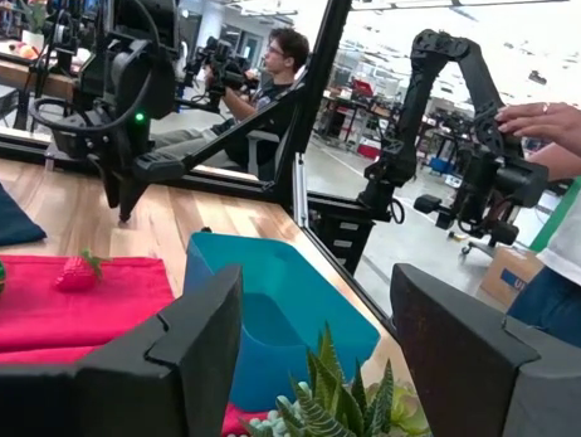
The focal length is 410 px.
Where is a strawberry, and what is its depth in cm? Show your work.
Location: (79, 277)
Edges: (74, 289), (90, 254)
Span in pixels = sqrt((90 - 74)^2 + (289 - 254)^2) = 38 px
Physical span: about 3.6 cm
Distance from the camera = focal length * physical span / span in pixels = 410 * 3.6 / 38 = 38.8 cm
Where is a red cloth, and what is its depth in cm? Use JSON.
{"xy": [38, 324], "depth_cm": 32.8}
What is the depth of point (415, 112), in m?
0.866
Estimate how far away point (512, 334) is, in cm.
6.8
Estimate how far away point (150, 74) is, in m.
0.418
